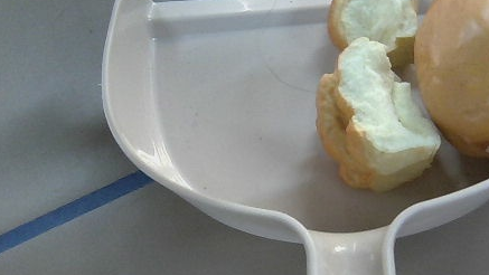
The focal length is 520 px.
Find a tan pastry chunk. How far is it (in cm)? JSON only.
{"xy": [381, 139], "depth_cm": 22.6}
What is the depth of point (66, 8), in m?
0.327
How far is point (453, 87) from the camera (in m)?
0.216
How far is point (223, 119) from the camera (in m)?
0.275
